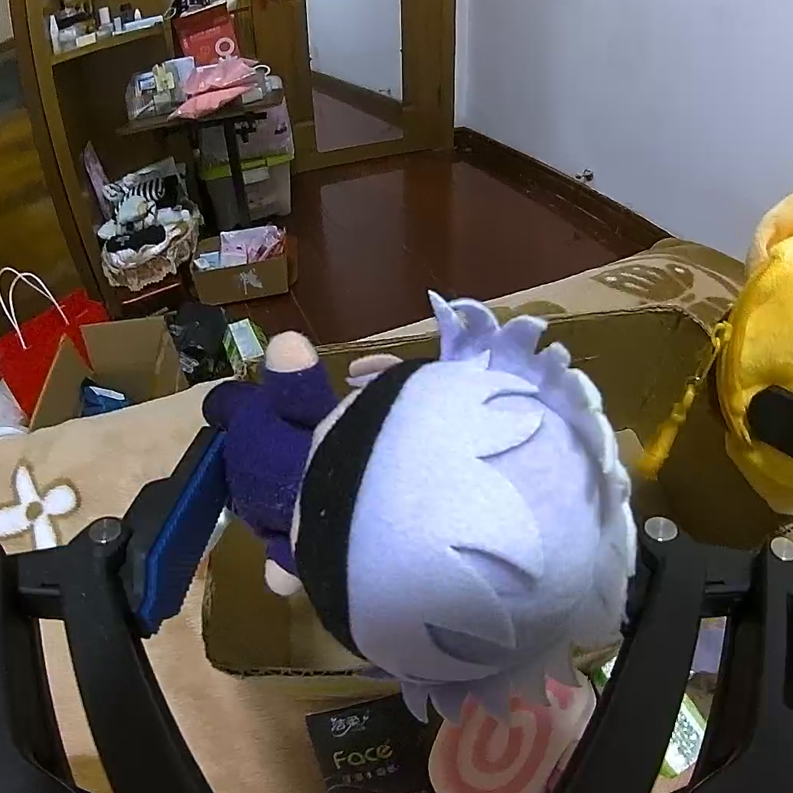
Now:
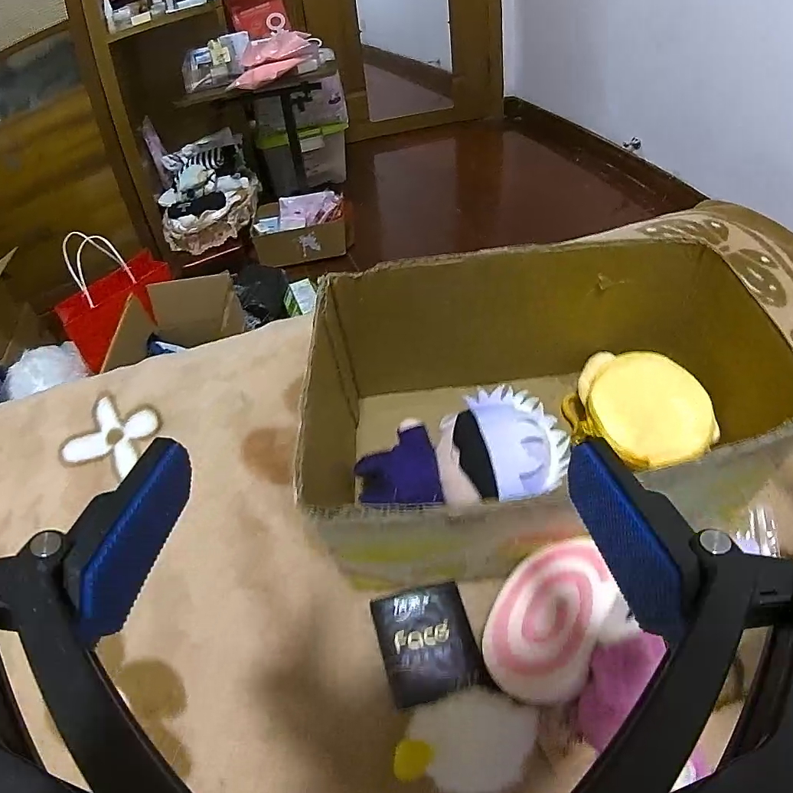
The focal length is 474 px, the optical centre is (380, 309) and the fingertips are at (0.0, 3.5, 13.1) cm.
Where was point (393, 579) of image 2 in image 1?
[330, 697]
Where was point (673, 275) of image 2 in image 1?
[643, 345]
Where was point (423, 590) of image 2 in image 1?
[363, 707]
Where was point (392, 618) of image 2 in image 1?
[330, 734]
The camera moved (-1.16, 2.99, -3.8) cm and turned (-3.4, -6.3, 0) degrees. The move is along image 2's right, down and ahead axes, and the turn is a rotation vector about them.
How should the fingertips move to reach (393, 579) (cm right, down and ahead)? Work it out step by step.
Match in image 1: (330, 697)
Lens distortion: too large to triangulate
Depth by eye ≈ 20.9 cm
Right of the camera ≈ 0.6 cm
Down from the camera ≈ 13.5 cm
Offset = (right, down, depth) - fingertips = (0.6, 13.5, 20.9) - (0.0, 3.5, 13.1) = (0.6, 10.0, 7.8) cm
Between the fingers? no
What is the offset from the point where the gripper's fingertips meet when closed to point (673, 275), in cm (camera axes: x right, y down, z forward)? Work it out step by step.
Match in image 1: (643, 345)
Lens distortion: too large to triangulate
Depth by eye ≈ 26.3 cm
Right of the camera ≈ 18.9 cm
Down from the camera ≈ -2.2 cm
Offset = (right, down, depth) - fingertips = (18.9, -2.2, 26.3) - (0.0, 3.5, 13.1) = (18.9, -5.7, 13.2) cm
Between the fingers? no
